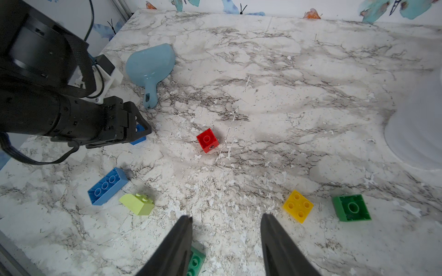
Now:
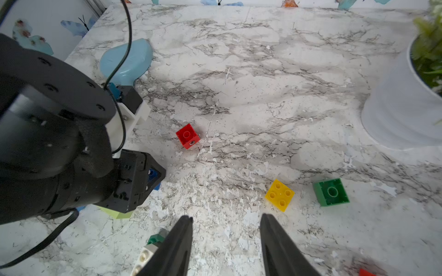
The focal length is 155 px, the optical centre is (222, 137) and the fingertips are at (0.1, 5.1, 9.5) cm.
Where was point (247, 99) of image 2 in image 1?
[266, 107]
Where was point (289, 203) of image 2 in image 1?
[307, 215]
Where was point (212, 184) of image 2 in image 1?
[230, 189]
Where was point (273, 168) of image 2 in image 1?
[291, 178]
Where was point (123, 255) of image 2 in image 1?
[142, 251]
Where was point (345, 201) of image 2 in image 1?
[366, 218]
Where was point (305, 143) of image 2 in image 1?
[324, 156]
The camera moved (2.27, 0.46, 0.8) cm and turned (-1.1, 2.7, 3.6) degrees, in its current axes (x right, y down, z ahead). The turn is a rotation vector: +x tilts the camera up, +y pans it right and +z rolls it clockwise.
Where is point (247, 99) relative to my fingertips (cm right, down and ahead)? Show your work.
Match in image 1: (266, 107)
Lens distortion: small
Without the rotation = (266, 107) rotated by (1.1, -2.7, -3.6) degrees = (256, 102)
Shift in x = 256 - 247 = 9 px, too small to triangulate
Estimated depth ≈ 32.1 cm
Right of the camera ≈ 5.2 cm
Down from the camera ≈ -7.4 cm
From the fingertips = (right, down, depth) - fingertips = (5.2, -7.4, 32.1) - (0.1, 5.1, 9.5) = (5.1, -12.5, 22.6) cm
Between the fingers? no
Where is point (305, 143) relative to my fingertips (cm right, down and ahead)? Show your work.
Match in image 1: (324, 156)
Lens distortion: small
Without the rotation = (324, 156) rotated by (1.1, -2.7, -3.6) degrees = (315, 146)
Shift in x = 315 - 305 = 10 px
Pixels from centre = 315 - 222 = 93 px
Depth = (focal length * move right - pixels from centre * move ahead) / shift = (155 * 2.27 - 93 * 0.8) / 10 = (351.85 - 74.4) / 10 = 277.45 / 10 = 27.7 cm
Right of the camera = (x - centre x) * depth / focal length = (305 - 222) * 27.7 / 155 = 14.8 cm
Down from the camera = (y - centre y) * depth / focal length = (143 - 137) * 27.7 / 155 = 1.1 cm
From the fingertips = (right, down, depth) - fingertips = (14.8, 1.1, 27.7) - (0.1, 5.1, 9.5) = (14.7, -4.0, 18.2) cm
Between the fingers? no
